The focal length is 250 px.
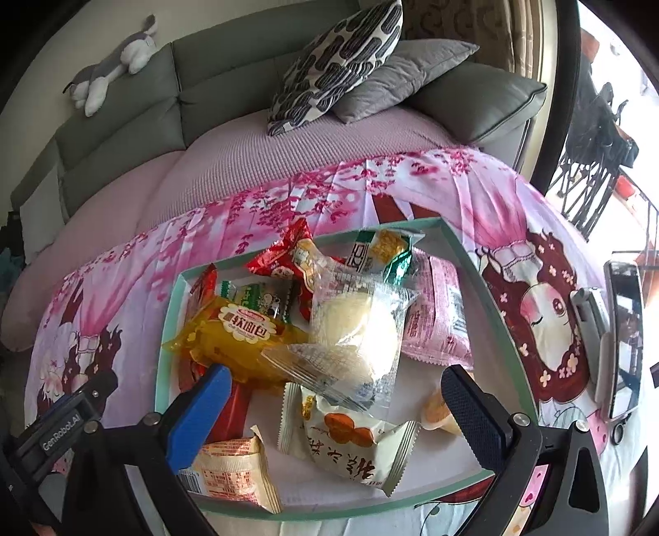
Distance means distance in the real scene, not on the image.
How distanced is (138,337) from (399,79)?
666 mm

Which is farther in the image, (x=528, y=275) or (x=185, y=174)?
(x=185, y=174)

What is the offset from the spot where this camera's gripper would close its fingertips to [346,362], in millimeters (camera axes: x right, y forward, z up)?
(5, 1, -1)

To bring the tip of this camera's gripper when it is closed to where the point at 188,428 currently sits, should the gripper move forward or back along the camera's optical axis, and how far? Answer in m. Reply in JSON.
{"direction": "back", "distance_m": 0.064}

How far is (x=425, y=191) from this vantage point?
0.32m

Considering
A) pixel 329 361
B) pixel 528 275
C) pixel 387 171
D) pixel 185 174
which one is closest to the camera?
pixel 329 361

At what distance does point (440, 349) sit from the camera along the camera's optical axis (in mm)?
167

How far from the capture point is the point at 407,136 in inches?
16.71

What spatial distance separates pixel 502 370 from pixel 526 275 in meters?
0.12

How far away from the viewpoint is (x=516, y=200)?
0.28 meters

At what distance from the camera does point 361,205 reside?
0.31m

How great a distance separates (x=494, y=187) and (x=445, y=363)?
11.74 inches

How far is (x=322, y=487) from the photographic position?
0.471 feet

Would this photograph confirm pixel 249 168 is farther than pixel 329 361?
Yes

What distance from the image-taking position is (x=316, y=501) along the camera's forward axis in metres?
0.14

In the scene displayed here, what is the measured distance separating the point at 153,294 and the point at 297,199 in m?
0.24

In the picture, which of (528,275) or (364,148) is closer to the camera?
(528,275)

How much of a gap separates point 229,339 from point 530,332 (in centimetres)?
25.4

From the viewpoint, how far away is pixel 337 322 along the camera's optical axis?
136 mm

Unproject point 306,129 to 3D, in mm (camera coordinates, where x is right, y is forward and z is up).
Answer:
(-58, 454, 340)

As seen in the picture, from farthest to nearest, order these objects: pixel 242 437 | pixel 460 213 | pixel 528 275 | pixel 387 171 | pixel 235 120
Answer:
pixel 235 120 → pixel 387 171 → pixel 460 213 → pixel 528 275 → pixel 242 437

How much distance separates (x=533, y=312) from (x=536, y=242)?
0.11 metres

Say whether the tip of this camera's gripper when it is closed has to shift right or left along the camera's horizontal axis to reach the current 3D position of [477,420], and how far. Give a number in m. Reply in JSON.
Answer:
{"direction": "right", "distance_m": 0.050}

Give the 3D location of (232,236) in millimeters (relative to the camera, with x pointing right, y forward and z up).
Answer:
(-132, 307, 71)

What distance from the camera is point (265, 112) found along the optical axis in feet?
2.04

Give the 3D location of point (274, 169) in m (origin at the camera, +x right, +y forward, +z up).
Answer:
(-0.106, 0.404, 0.215)

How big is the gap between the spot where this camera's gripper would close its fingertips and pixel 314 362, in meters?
0.01
